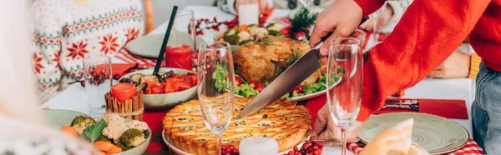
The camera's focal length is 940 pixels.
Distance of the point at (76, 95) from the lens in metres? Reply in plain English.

2.34 m, roughly.

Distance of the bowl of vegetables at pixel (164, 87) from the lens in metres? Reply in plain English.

2.22 m, roughly.

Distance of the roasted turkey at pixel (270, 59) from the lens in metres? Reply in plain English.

2.37 m, roughly.

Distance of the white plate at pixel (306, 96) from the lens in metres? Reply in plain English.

2.23 m, roughly.

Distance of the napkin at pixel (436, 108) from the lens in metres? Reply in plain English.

2.22 m, roughly.

